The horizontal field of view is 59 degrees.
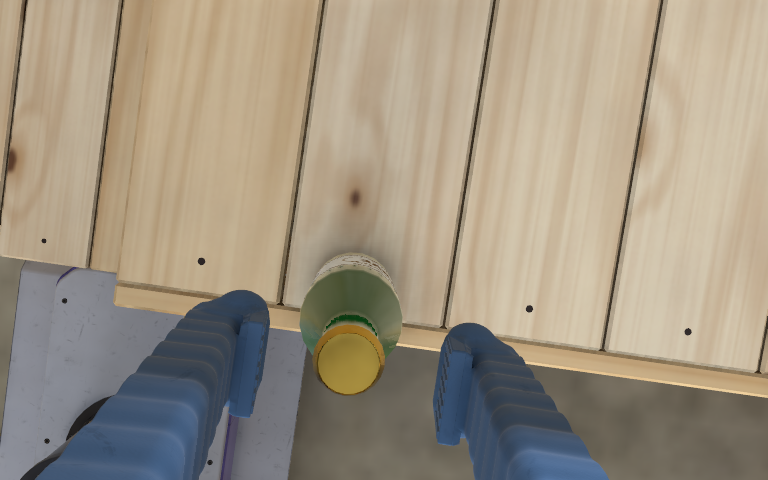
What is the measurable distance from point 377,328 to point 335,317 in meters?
0.023

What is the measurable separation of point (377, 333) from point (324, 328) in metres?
0.027

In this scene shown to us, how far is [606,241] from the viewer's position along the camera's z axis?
523 millimetres

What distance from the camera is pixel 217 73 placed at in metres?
0.505

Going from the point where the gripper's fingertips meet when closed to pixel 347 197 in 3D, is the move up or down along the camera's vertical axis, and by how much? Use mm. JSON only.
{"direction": "up", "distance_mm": 86}

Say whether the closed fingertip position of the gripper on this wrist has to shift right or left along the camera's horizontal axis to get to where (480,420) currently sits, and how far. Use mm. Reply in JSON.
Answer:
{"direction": "right", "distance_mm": 47}

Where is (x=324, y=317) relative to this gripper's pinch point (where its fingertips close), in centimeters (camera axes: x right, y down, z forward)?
(-1.7, -1.4, 5.2)

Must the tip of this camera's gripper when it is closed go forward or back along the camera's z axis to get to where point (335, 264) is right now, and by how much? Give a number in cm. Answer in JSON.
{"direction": "forward", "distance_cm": 13.8}

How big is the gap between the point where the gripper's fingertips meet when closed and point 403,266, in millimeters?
225

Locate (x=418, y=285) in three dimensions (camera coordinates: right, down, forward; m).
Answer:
(0.026, 0.035, 0.520)

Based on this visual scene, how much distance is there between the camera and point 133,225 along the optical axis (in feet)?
1.671

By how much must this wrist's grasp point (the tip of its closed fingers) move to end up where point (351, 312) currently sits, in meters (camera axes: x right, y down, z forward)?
(-0.002, -0.018, 0.043)

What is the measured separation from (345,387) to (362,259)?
0.574 ft

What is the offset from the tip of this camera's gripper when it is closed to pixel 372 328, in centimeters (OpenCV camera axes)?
(0.8, -1.1, 3.4)

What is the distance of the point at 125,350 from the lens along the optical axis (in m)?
1.076

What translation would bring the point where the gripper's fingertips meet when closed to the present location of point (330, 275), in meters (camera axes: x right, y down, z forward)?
(-0.016, -0.034, 0.091)

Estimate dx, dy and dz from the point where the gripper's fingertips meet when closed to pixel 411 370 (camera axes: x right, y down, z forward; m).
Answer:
(0.068, 0.201, 1.039)

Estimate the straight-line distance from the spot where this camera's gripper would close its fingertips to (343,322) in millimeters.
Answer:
28

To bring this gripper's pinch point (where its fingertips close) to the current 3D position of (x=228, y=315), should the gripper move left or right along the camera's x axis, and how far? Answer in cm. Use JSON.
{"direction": "left", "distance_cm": 4.8}

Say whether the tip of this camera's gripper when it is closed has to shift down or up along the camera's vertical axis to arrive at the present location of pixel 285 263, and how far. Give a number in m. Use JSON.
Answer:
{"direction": "up", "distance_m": 0.036}
